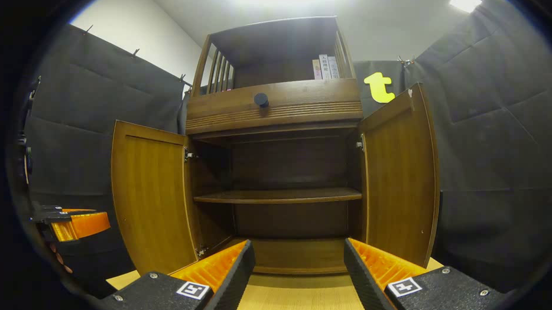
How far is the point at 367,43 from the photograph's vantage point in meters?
1.232

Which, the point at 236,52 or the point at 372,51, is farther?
the point at 372,51

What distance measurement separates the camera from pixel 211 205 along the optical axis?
25.07 inches

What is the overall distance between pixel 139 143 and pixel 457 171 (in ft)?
3.901

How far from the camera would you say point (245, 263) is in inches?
5.01

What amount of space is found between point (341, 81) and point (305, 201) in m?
0.409

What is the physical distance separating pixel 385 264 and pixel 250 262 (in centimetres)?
11.0

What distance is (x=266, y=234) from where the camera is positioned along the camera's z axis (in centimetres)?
81.9

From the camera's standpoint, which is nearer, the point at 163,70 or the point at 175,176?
the point at 175,176

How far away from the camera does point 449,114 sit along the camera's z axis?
2.126 feet

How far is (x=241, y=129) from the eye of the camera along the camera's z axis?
50.3cm

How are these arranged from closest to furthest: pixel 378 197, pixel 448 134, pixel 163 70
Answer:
pixel 378 197, pixel 448 134, pixel 163 70

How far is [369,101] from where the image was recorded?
45.52 inches

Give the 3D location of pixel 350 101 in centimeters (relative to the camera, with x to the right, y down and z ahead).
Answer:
(20.6, -17.1, 48.2)

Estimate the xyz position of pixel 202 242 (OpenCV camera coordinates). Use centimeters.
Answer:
(-25.0, 32.3, 52.8)

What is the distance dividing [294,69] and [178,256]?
97.2 centimetres

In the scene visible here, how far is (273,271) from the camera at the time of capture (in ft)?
1.653

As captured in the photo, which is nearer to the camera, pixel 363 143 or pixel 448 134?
pixel 363 143

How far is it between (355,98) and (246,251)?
1.661 feet

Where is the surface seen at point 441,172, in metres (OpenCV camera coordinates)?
(0.855, 0.099, 0.707)

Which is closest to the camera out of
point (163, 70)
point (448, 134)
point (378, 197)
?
point (378, 197)

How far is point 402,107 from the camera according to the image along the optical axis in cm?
26.5

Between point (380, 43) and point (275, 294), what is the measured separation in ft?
6.536
